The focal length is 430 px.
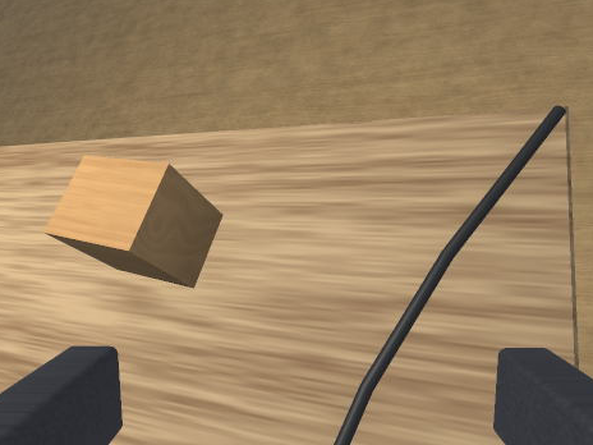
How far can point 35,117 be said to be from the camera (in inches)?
69.45

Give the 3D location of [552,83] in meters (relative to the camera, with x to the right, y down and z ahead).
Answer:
(0.611, -0.328, 1.034)

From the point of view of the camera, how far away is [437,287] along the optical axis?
0.210m

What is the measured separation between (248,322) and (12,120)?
6.596ft

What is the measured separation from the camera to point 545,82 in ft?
3.421

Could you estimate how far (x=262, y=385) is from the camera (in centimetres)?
21.7

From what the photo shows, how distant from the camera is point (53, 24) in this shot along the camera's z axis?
2.060 metres

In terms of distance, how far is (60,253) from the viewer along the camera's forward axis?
1.029 feet

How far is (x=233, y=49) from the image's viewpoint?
4.970ft

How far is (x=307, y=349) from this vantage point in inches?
8.57

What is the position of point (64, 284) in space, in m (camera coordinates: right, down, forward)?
(-0.163, 0.044, 0.299)
